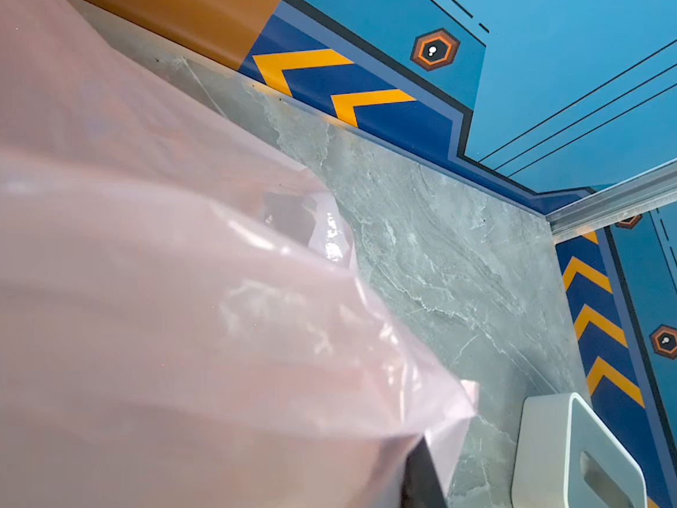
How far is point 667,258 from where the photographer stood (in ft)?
1.756

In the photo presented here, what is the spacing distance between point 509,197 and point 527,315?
0.634 feet

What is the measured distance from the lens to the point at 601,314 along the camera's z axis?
609mm

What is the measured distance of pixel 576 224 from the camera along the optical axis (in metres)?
0.640

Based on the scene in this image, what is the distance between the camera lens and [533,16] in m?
0.314

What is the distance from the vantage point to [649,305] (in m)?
0.550

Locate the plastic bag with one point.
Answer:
[101, 338]

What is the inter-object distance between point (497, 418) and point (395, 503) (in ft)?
1.314

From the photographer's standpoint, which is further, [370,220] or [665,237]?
[665,237]

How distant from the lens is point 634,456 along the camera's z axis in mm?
545

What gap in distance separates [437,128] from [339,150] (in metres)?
0.140

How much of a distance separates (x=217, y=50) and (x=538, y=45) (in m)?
0.298

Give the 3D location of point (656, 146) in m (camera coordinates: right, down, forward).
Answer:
(0.454, -0.143, 0.484)

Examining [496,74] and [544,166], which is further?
[544,166]

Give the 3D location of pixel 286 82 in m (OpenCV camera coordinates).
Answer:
(-0.049, -0.159, 0.393)

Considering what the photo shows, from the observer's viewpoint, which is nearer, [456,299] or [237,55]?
[237,55]

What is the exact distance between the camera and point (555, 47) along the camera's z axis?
13.45 inches

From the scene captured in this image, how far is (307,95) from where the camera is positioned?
411 mm

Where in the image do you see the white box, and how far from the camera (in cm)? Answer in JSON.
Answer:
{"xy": [580, 484], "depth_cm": 37.0}
